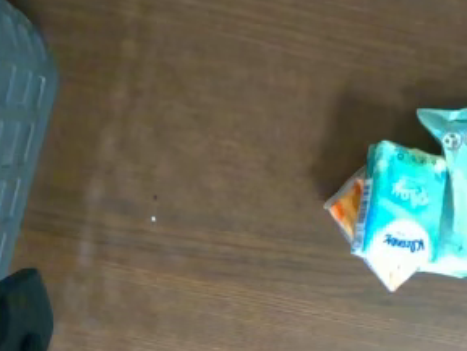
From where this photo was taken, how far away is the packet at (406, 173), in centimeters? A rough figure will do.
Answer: 34 cm.
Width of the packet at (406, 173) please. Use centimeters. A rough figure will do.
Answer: 5 cm.
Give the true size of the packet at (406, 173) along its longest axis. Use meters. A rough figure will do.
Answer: 0.10 m.
